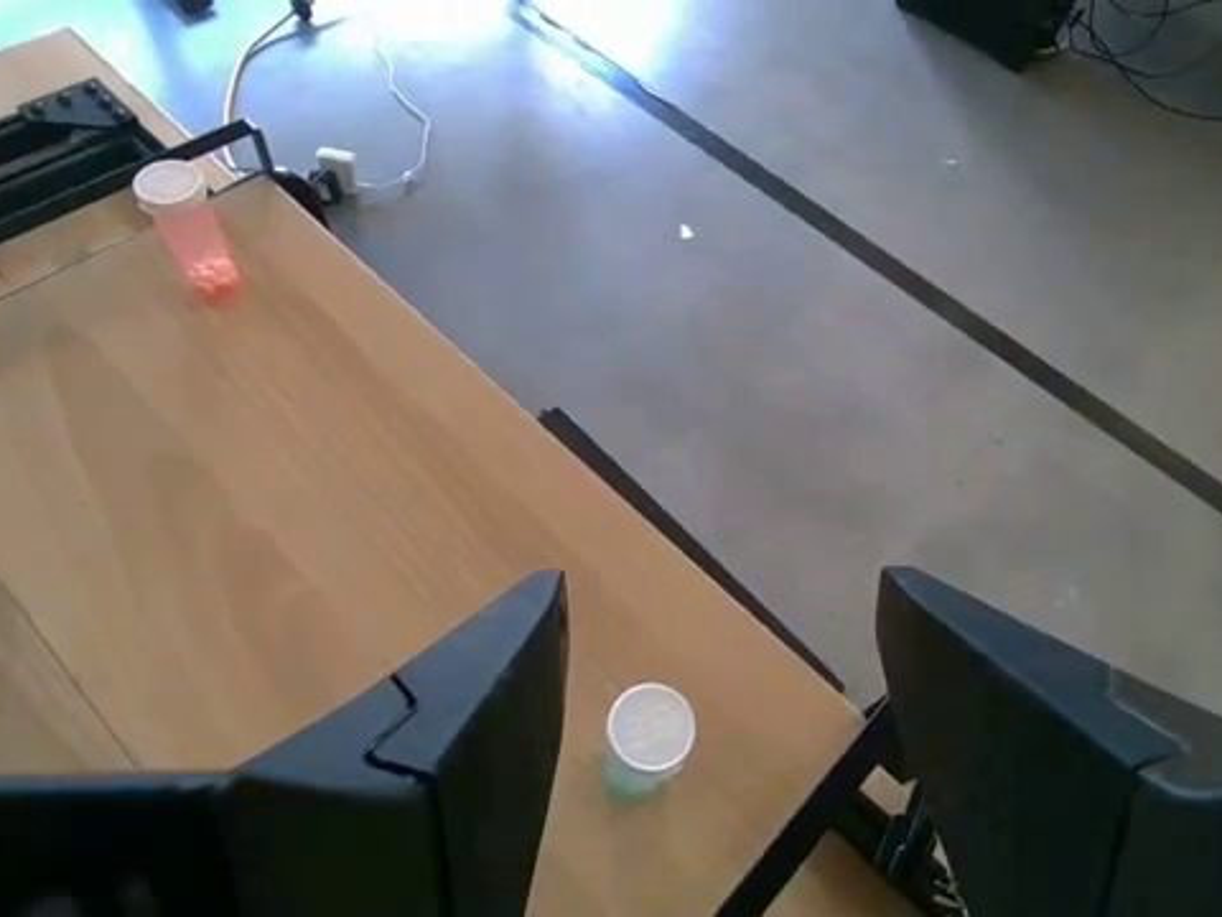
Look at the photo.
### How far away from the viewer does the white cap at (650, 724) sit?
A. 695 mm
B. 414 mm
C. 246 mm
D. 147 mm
C

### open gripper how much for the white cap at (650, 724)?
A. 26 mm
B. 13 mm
A

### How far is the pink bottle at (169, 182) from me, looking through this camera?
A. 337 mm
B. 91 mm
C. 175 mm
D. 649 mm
A

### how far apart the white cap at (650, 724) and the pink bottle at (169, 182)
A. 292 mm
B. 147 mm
A

